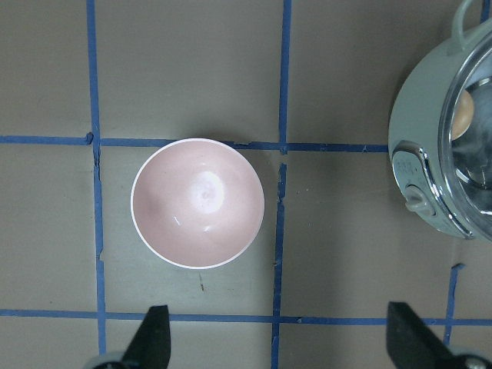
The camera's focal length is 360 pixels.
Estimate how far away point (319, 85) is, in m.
0.447
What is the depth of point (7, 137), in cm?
45.4
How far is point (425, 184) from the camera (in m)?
0.348
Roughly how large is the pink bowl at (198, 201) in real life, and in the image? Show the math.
True size ≈ 14.9 cm
Edges: (131, 203), (264, 203)
Size in the image = 264 - 131 = 133 px
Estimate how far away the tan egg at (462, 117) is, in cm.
39.2
